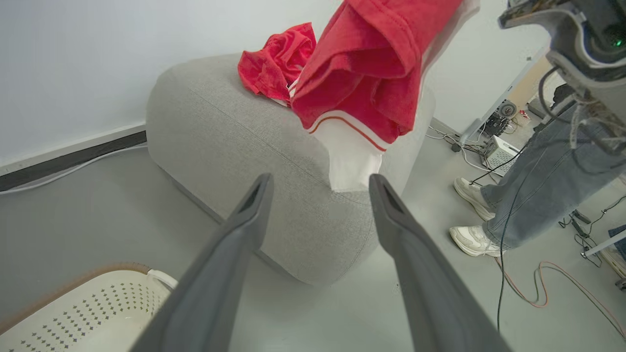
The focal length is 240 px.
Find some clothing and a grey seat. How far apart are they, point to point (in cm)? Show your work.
Clothing: at (270, 66), depth ≈ 39.6 cm
Grey seat: at (227, 137), depth ≈ 38.7 cm
Offset across the image ≈ 13.7 cm
Depth offset = 39.6 − 38.7 = 0.9 cm
Distance = √(offset across the image² + depth offset²) = √(13.7² + 0.9²) = 13.7 cm
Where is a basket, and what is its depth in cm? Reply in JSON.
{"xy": [92, 317], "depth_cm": 33.2}
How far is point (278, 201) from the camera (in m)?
0.375
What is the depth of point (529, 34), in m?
1.198
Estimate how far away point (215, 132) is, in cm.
39.3
